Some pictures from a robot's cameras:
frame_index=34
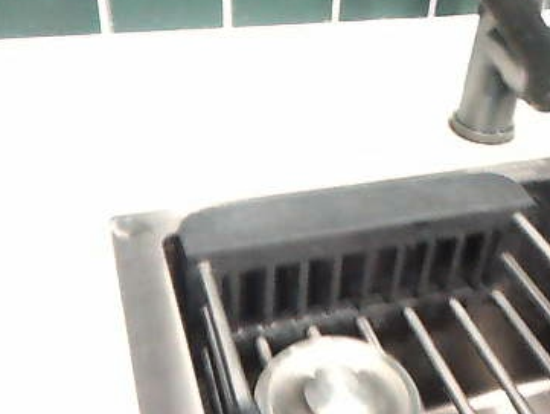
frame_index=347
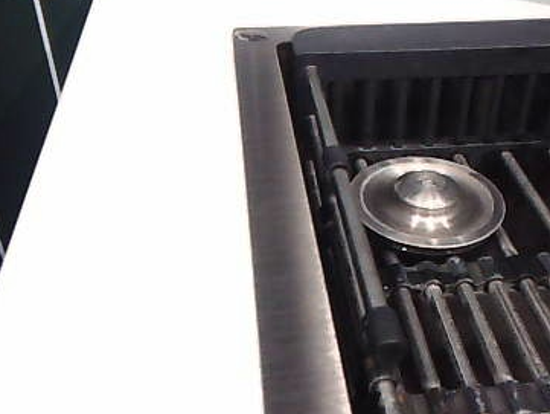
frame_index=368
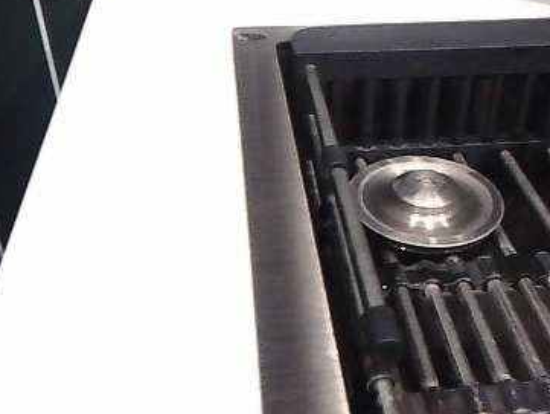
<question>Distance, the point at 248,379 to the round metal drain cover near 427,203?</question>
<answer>18.7cm</answer>
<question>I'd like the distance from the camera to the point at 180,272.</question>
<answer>24.4cm</answer>
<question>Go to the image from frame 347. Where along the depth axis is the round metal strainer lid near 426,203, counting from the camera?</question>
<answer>36.0cm</answer>
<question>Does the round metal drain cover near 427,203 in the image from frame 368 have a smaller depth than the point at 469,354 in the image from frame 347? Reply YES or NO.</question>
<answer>NO</answer>
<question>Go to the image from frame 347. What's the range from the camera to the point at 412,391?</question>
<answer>29.1cm</answer>
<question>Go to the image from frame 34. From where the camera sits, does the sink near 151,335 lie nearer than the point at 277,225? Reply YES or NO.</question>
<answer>YES</answer>
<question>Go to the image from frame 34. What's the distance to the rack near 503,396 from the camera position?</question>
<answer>38.9cm</answer>
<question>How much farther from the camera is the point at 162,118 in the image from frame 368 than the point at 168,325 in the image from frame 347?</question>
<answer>11.3cm</answer>
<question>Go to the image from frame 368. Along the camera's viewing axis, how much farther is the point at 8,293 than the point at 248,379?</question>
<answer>3.6cm</answer>
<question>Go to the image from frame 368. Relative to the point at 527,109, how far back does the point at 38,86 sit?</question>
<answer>13.3cm</answer>
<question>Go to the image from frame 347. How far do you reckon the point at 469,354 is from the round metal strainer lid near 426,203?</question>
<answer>8.7cm</answer>
